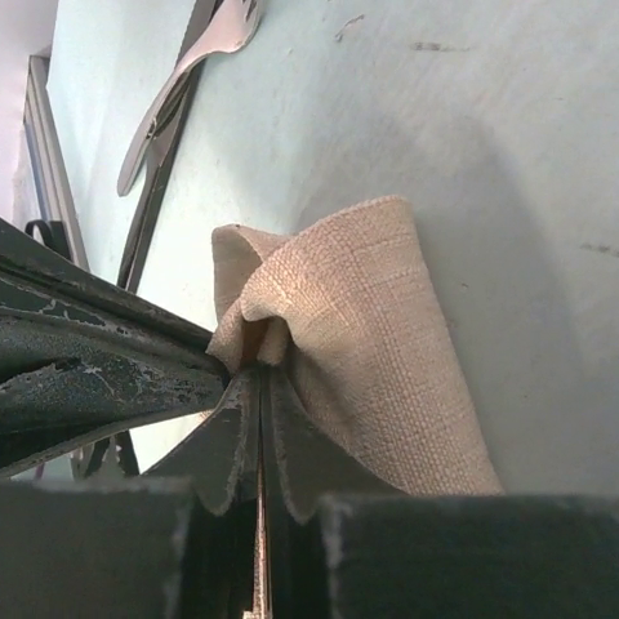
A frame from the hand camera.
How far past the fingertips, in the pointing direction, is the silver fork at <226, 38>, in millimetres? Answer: 115 millimetres more.
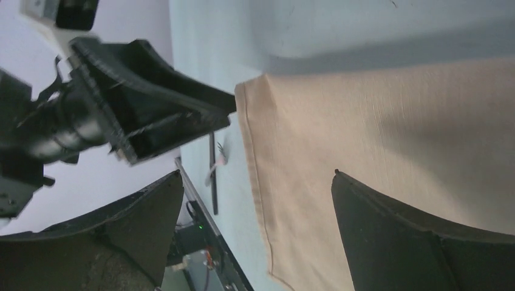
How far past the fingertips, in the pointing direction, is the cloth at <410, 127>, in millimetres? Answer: 24 millimetres more.
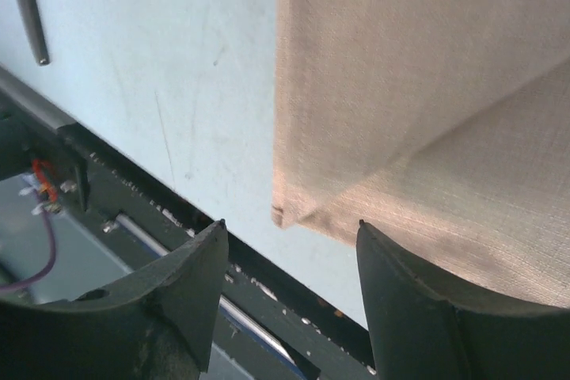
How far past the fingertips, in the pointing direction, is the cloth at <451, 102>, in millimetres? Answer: 29 millimetres more.
